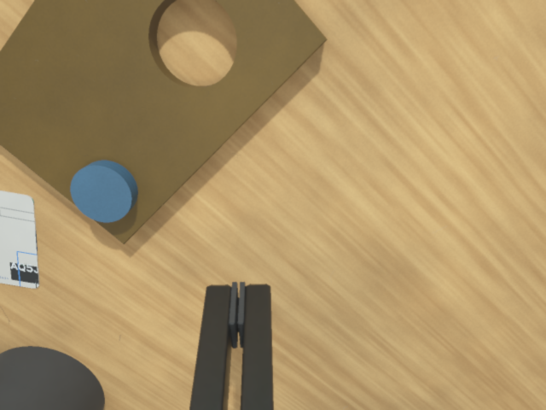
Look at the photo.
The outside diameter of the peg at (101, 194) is 0.026 metres.
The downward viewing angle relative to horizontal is 67 deg.
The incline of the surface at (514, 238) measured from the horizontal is 0 deg.
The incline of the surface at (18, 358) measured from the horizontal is 89 deg.
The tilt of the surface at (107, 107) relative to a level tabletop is 0 deg.
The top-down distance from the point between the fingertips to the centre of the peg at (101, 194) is 0.068 metres.
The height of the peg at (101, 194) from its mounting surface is 0.008 metres.
